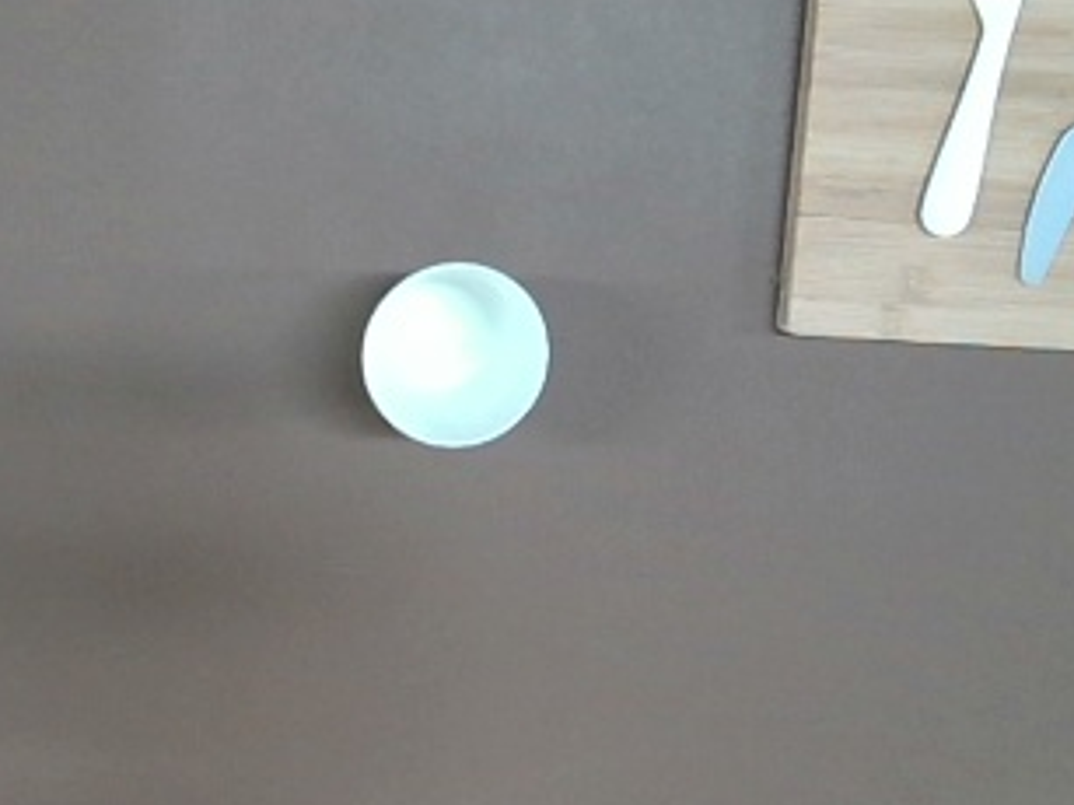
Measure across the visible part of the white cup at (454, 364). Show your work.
True size ≈ 8.0 cm
Edges: (454, 264), (454, 446)
Size in pixels = 446 - 264 = 182 px
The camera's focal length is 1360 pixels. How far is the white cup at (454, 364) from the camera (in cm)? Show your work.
Distance = focal length × true size / size in pixels = 1360 × 8.0 / 182 = 59.8 cm
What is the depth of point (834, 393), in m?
0.642
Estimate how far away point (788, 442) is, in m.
0.646
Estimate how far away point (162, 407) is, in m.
0.644
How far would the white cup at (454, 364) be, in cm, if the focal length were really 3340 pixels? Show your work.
Distance = focal length × true size / size in pixels = 3340 × 8.0 / 182 = 146.8 cm
